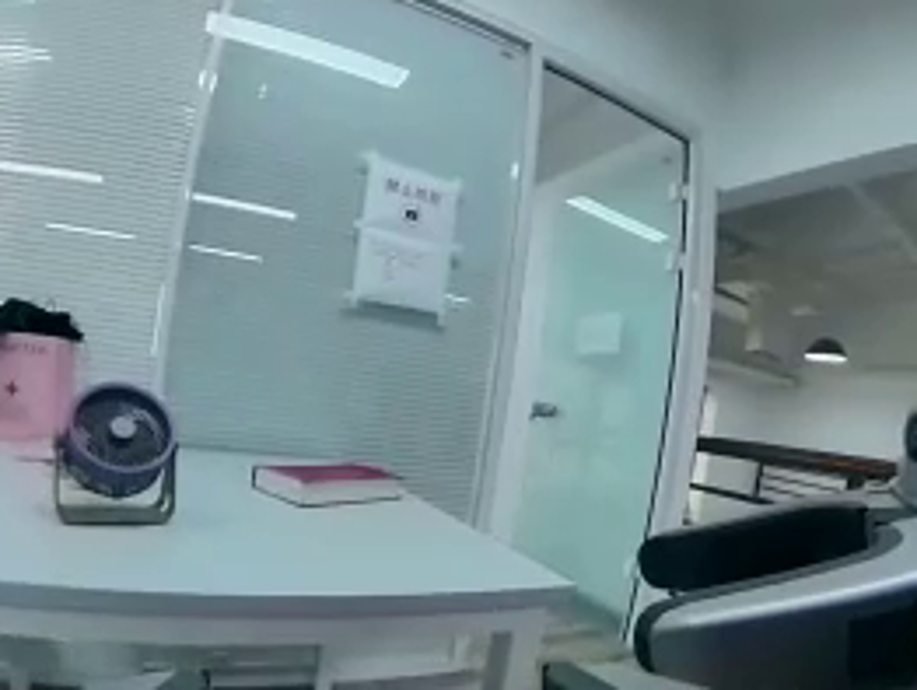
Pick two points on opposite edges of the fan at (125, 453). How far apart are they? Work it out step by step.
True size ≈ 16.3 cm
Edges: (57, 453), (176, 453)
Size in the image = 176 - 57 = 119 px
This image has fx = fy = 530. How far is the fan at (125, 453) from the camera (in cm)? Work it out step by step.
Depth = focal length · true size / size in the image = 530 · 16.3 / 119 = 72.6 cm
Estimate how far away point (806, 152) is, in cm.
173.4
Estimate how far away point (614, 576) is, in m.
2.46
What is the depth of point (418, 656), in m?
1.90
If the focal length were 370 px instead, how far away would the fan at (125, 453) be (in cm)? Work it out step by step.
Depth = focal length · true size / size in the image = 370 · 16.3 / 119 = 50.7 cm
